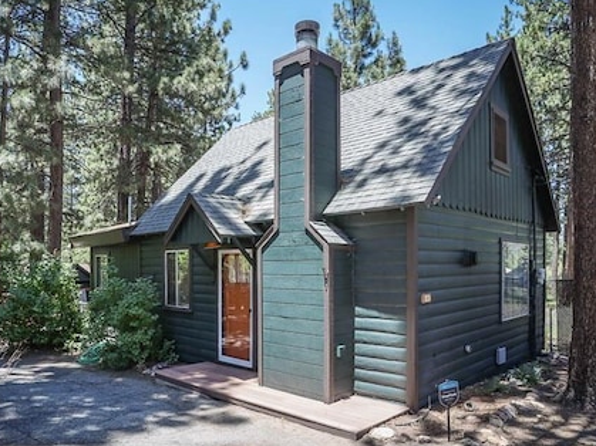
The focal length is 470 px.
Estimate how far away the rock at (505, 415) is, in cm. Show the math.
Edge pixels: (490, 423), (516, 406)
True size: about 34.3 cm
Apparent size = sqrt((516 - 490)^2 + (423 - 406)^2) = 31 px
Depth = focal length * true size / apparent size = 470 * 34.3 / 31 = 520.0 cm
